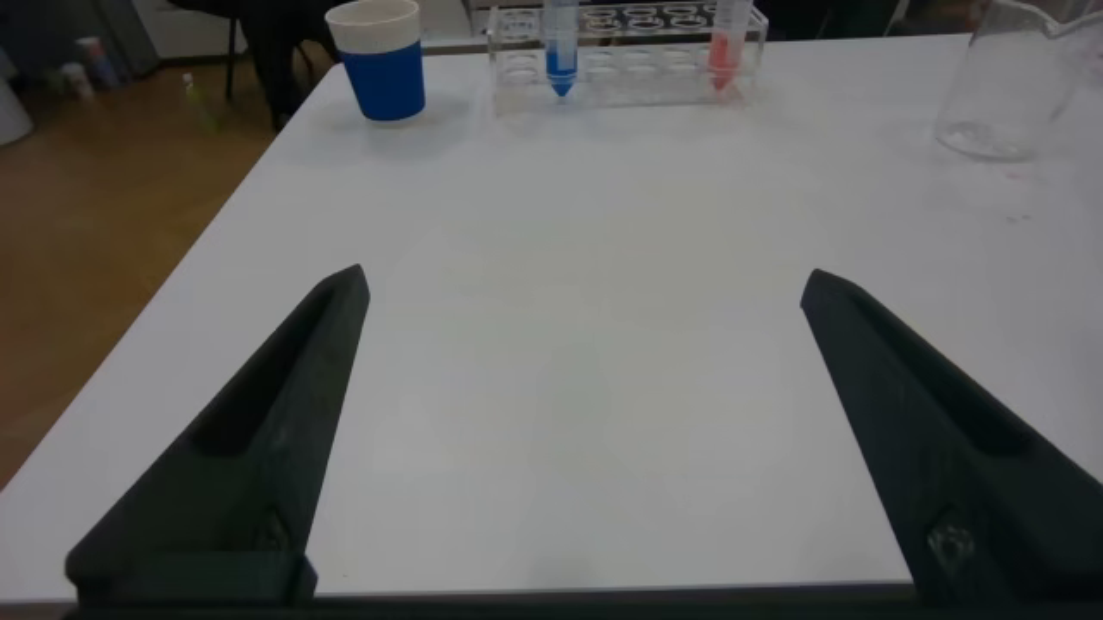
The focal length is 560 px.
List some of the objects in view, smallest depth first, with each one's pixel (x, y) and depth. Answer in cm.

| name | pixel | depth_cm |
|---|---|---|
| glass beaker | [1024, 61] | 37.1 |
| blue and white cup | [378, 42] | 44.5 |
| tube with blue liquid | [559, 57] | 48.2 |
| tube with red liquid | [726, 49] | 48.9 |

